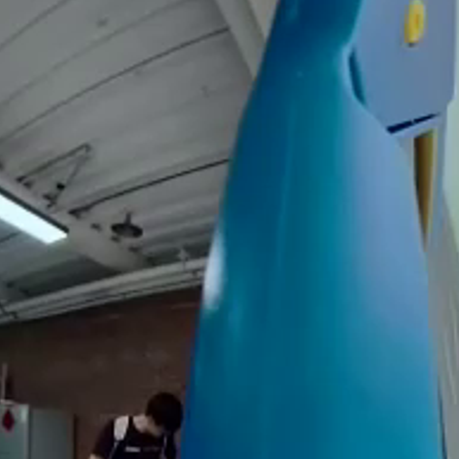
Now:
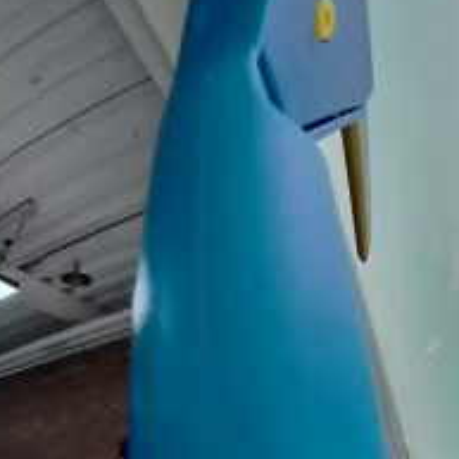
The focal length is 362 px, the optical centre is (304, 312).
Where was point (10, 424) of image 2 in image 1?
[45, 364]
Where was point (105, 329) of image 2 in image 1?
[149, 281]
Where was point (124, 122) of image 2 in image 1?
[194, 73]
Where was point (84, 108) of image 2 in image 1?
[152, 56]
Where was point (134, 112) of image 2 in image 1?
[205, 64]
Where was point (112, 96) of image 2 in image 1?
[184, 44]
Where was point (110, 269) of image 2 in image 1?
[162, 221]
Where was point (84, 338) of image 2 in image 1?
[127, 288]
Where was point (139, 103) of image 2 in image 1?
[212, 54]
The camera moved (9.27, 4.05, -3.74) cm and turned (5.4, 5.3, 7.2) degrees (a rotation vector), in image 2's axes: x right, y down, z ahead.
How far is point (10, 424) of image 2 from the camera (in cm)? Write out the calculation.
In image 1: (45, 364)
Lens distortion: too large to triangulate
Estimated depth ≈ 285.3 cm
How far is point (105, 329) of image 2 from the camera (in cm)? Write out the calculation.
In image 1: (149, 281)
Lens distortion: too large to triangulate
Estimated depth ≈ 267.2 cm
